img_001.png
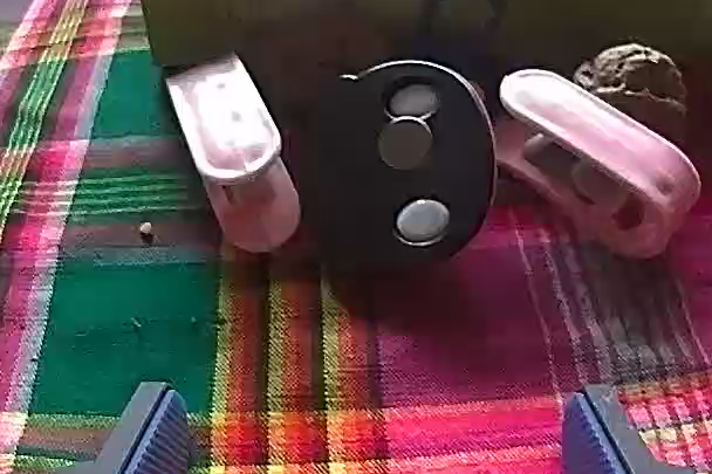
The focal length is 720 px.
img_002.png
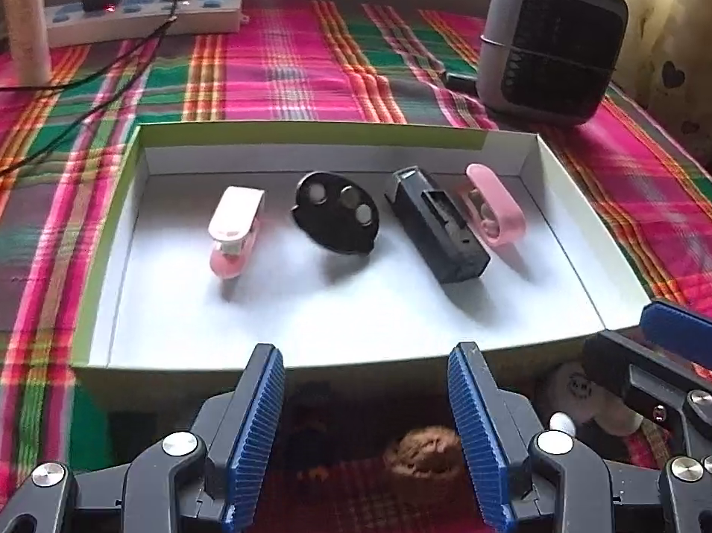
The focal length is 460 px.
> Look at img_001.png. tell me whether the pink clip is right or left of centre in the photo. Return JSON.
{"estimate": "right"}
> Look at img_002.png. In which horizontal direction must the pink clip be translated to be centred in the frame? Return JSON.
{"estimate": "right"}
